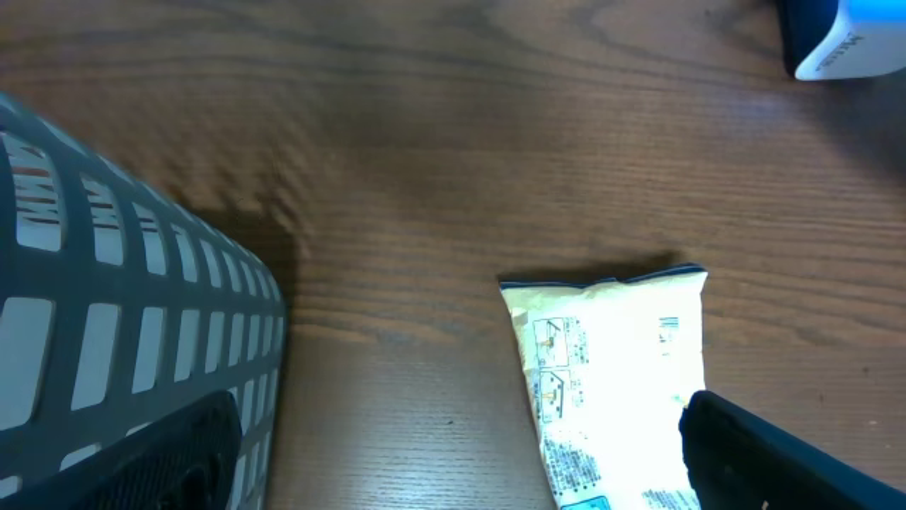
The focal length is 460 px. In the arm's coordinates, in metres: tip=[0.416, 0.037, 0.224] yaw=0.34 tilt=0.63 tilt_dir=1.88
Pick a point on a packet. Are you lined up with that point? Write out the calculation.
Packet: at (609, 333)
Going straight down, the gripper lands at: (448, 359)
Gap right in the image ≈ 0.100 m
Gap up in the image ≈ 0.019 m
Image right, in the arm's axes = (cos(yaw), sin(yaw)) = (cos(0.34), sin(0.34)) = (0.943, 0.333)
Image up, in the arm's axes = (-sin(yaw), cos(yaw)) = (-0.333, 0.943)
Move = gap right * image right + gap up * image up = 0.100 * (0.943, 0.333) + 0.019 * (-0.333, 0.943) = (0.088, 0.051) m
Goal = tip + move = (0.416, 0.037) + (0.088, 0.051) = (0.504, 0.088) m
Distance to move = sqrt(0.088^2 + 0.051^2) = 0.102 m
Lined up (within 0.02 m)? 0.102 >= 0.02, so no
